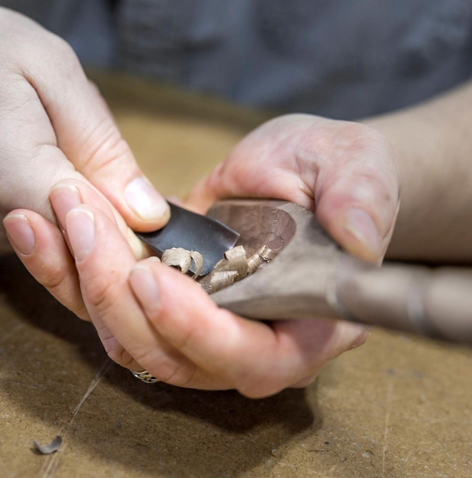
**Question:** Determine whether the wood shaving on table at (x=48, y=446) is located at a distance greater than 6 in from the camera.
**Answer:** yes

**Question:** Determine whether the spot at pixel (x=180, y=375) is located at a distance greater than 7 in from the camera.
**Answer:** yes

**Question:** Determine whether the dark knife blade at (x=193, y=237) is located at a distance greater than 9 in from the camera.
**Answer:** yes

